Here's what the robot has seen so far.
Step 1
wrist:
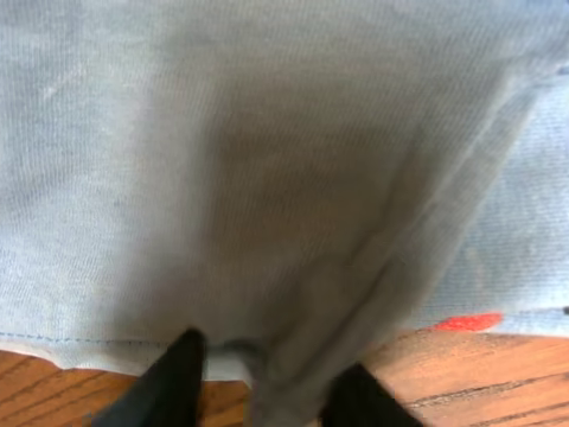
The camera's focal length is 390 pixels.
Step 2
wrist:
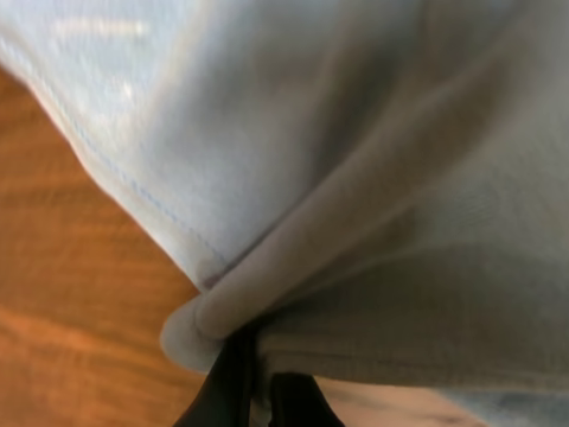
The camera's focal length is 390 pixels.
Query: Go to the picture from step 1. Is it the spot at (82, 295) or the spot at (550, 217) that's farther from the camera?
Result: The spot at (82, 295).
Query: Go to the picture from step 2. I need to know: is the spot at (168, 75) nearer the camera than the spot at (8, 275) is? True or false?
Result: True.
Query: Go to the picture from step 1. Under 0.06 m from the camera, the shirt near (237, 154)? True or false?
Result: False.
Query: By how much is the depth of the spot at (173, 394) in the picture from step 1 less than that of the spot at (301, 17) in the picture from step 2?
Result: 0.021 m.
